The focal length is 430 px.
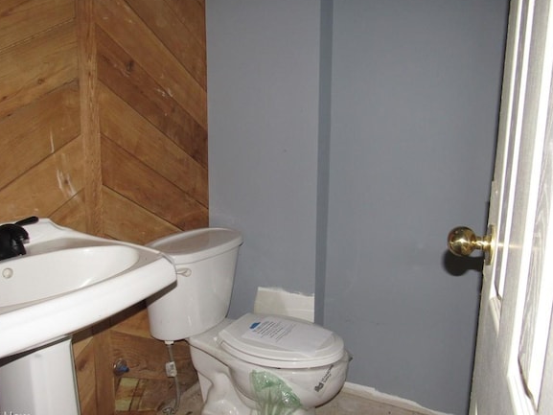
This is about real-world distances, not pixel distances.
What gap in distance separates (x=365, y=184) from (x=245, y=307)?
77cm

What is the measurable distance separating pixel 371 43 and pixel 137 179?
1066 millimetres

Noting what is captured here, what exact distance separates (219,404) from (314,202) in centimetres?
87

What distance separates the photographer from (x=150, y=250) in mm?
1045

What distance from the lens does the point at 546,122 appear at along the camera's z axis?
442mm

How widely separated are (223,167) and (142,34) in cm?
62

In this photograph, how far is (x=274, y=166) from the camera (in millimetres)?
1804

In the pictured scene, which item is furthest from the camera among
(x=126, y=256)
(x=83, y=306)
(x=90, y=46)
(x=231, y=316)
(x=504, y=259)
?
(x=231, y=316)

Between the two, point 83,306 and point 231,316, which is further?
point 231,316

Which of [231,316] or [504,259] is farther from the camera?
[231,316]

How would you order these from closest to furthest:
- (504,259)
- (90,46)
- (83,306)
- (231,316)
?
(504,259)
(83,306)
(90,46)
(231,316)

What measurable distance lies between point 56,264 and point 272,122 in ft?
3.37

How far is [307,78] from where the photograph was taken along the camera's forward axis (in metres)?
1.70

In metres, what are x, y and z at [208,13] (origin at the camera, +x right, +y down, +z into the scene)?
(-0.29, -0.82, 1.81)

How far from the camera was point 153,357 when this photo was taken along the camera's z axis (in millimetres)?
1719

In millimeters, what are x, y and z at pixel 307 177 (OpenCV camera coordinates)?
(126, -122, 1762)

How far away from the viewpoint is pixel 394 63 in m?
1.71

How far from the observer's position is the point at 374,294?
6.18 ft

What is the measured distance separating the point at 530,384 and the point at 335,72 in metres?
1.55

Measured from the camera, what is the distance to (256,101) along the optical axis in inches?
70.4

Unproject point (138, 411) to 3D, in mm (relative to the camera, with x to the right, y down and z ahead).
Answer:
(-537, 794, 1688)

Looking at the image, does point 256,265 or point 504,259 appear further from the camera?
point 256,265

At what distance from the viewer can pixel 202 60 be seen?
72.2 inches
